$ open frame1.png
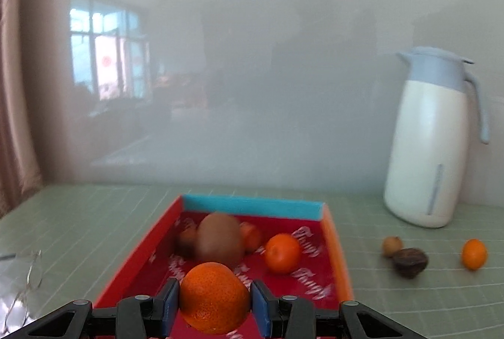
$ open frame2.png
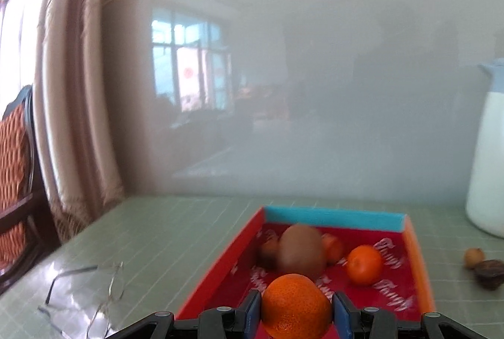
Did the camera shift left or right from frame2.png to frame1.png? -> right
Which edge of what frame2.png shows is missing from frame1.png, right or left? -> left
